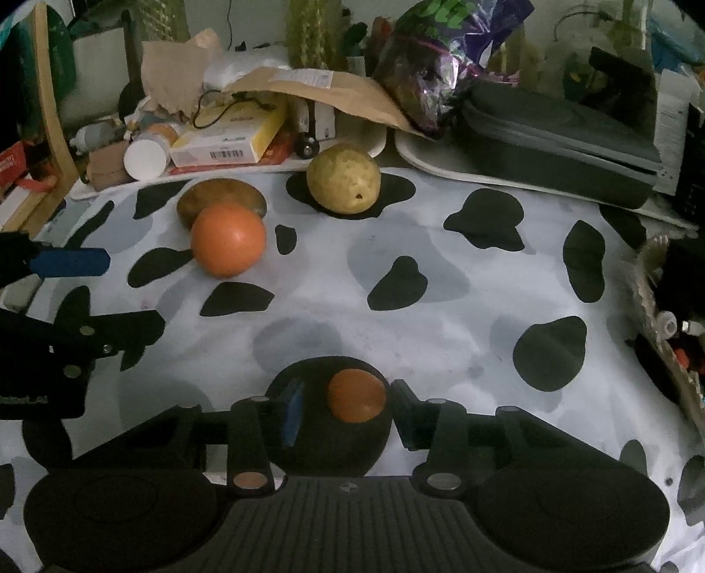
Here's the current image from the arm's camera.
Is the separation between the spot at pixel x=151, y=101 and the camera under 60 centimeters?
Yes.
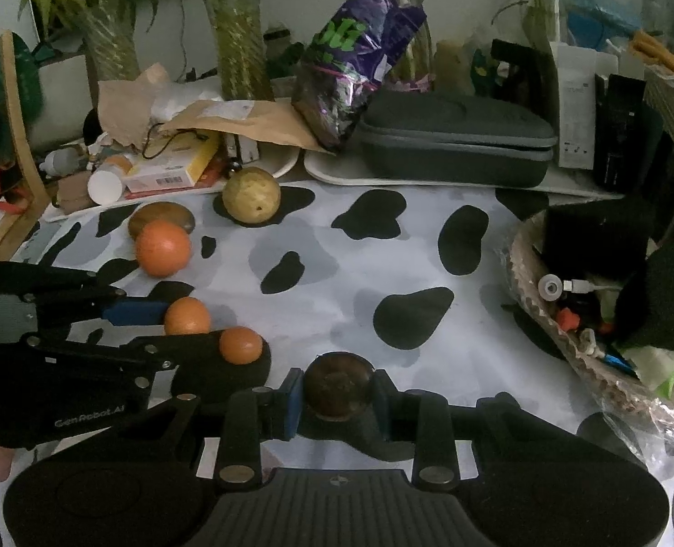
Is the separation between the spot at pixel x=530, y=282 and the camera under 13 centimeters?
No.
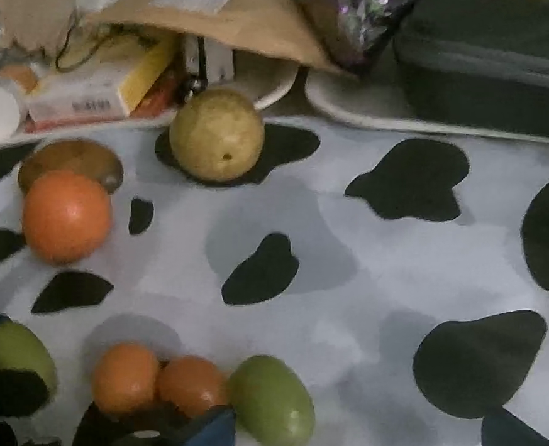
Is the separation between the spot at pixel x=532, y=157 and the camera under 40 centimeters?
Yes.
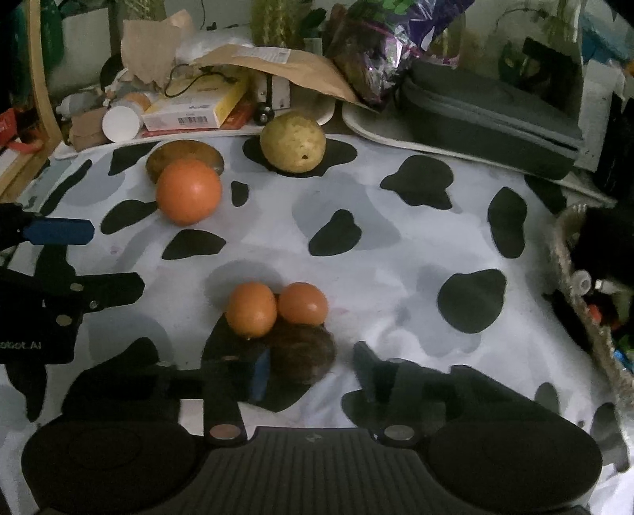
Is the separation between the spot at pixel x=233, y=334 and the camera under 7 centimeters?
No.
